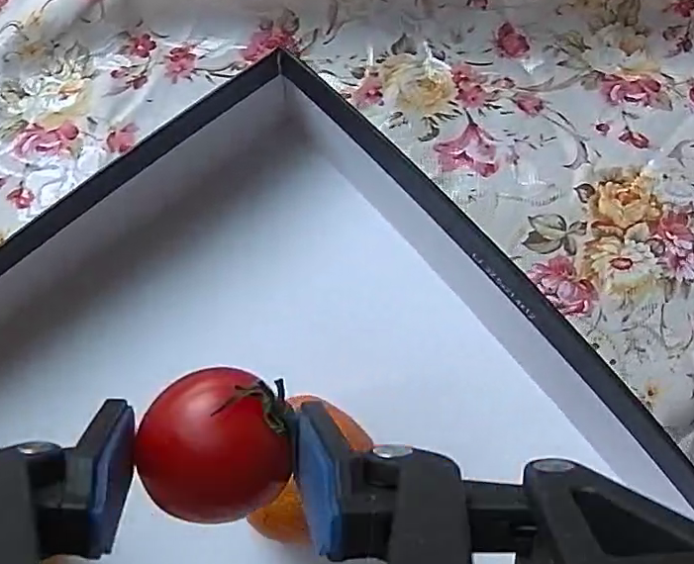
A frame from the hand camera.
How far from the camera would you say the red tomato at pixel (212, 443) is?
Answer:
About 12.0 cm
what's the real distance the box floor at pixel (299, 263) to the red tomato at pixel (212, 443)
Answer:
About 13.1 cm
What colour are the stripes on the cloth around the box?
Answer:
The cloth has no stripes; it has a floral pattern.
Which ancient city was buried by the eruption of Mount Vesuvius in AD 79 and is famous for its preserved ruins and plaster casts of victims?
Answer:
Pompeii
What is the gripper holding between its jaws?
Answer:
A red tomato
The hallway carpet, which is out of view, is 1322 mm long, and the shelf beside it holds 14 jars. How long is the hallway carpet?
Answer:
1322 mm
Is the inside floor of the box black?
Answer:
No, it's white
